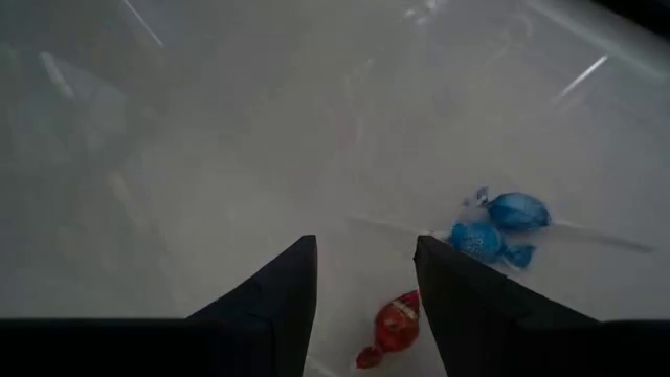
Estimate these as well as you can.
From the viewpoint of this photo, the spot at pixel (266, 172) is 0.20 meters away.
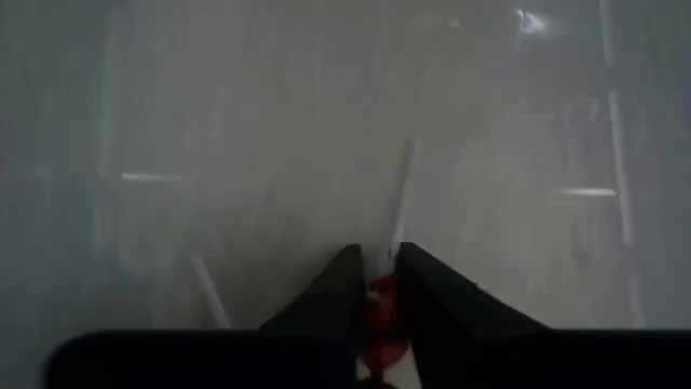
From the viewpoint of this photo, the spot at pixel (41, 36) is 0.09 meters away.
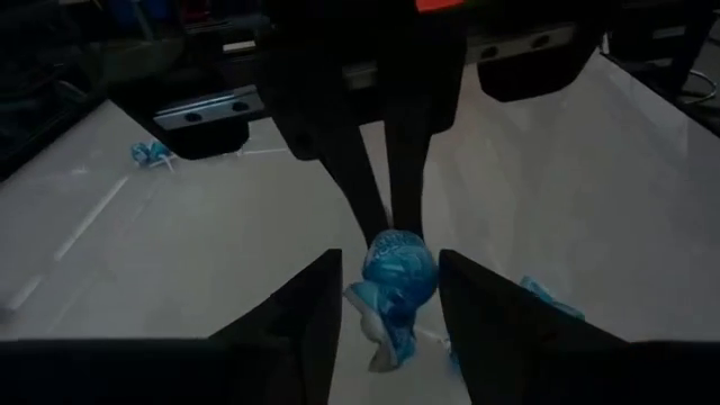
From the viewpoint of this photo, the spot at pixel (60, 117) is 0.52 meters away.
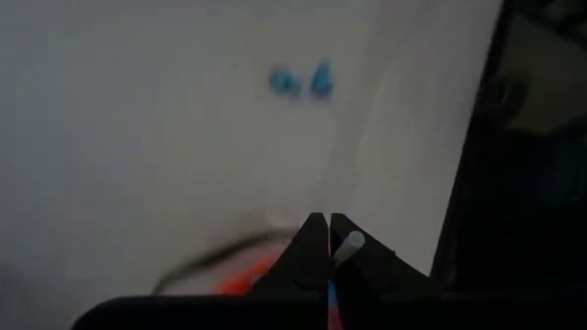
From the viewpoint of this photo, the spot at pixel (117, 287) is 0.31 meters away.
